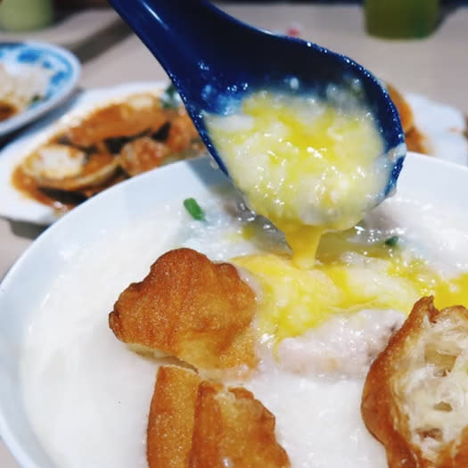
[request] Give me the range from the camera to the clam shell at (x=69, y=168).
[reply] 40.0 centimeters.
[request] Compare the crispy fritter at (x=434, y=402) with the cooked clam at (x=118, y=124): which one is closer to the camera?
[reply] The crispy fritter.
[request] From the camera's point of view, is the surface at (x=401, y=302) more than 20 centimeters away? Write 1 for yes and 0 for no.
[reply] 1
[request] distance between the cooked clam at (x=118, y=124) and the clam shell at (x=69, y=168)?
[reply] 4.5 centimeters.
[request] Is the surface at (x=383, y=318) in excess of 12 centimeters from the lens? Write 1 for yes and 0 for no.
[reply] 1
